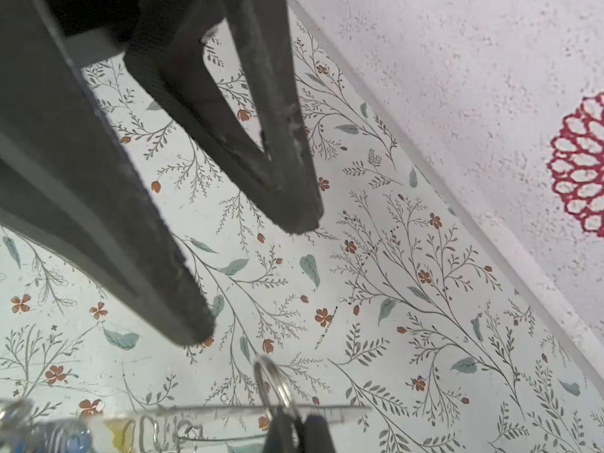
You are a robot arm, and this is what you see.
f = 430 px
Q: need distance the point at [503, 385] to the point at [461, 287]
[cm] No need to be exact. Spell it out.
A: Ten centimetres.
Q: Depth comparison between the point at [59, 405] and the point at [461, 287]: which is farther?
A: The point at [461, 287].
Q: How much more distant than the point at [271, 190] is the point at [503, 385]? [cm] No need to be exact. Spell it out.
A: Thirty-three centimetres.
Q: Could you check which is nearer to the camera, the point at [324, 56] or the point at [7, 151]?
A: The point at [7, 151].
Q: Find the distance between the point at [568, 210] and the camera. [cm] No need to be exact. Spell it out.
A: Forty-eight centimetres.
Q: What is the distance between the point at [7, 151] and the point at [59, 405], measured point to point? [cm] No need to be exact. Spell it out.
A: Thirty centimetres.
